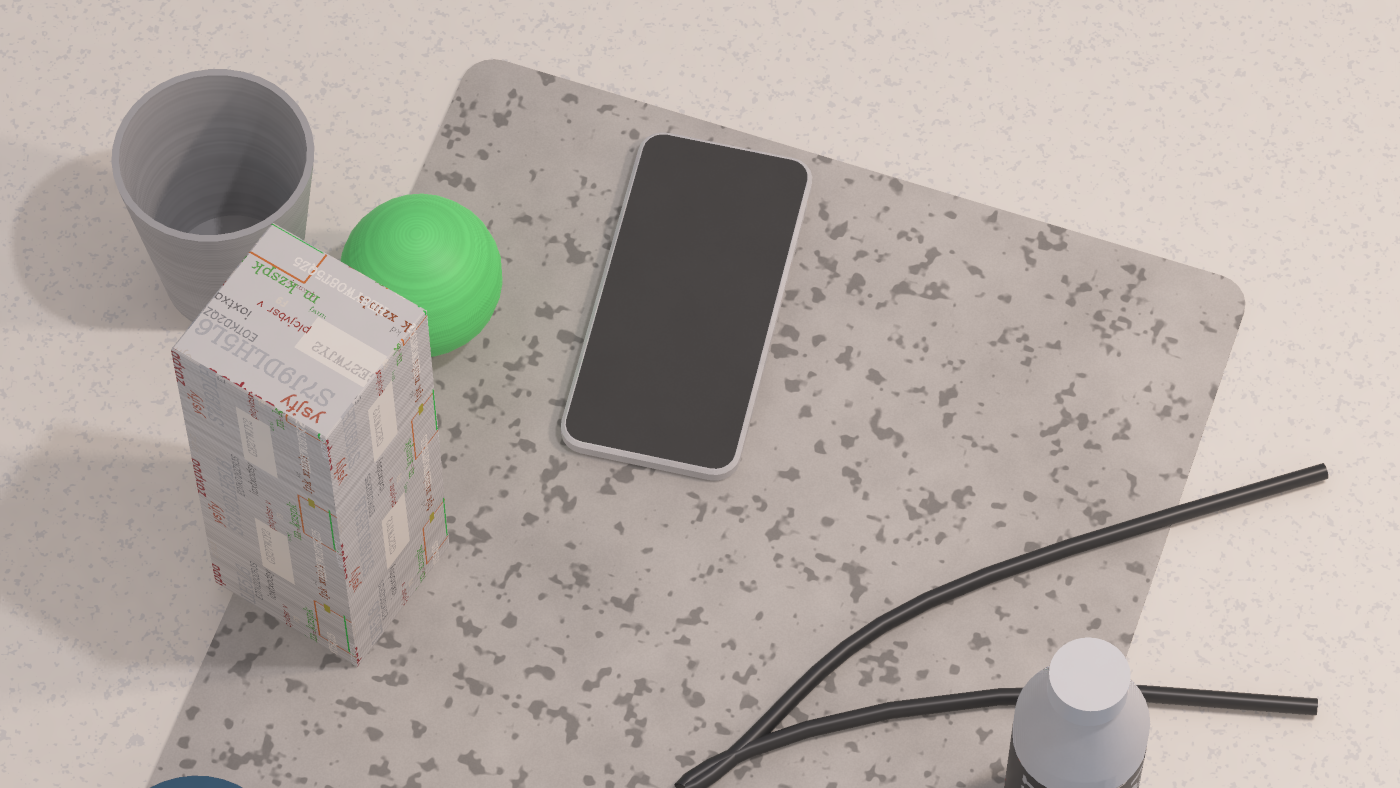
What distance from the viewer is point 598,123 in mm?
2051

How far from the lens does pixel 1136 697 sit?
1.810 meters

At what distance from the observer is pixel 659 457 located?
1.965m

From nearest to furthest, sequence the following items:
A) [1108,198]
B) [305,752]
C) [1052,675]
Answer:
[1052,675] < [305,752] < [1108,198]

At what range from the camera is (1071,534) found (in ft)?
6.422

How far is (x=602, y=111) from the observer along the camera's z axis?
2054 millimetres

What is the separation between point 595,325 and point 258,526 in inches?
7.69

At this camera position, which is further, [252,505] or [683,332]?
[683,332]

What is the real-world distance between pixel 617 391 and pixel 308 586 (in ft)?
0.550

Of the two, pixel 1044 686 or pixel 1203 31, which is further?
pixel 1203 31

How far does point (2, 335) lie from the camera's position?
2003 millimetres

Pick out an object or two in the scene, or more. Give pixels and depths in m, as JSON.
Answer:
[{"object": "ball", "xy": [431, 263], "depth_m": 1.944}]

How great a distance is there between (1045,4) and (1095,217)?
108 millimetres

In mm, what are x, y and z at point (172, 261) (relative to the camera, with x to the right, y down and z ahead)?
(-212, -53, 1946)

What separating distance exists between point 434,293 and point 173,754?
211 mm

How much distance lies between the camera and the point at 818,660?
193.0 centimetres

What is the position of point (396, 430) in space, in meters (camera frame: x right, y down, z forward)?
(-0.114, 0.014, 1.825)

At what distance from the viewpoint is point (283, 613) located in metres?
1.929
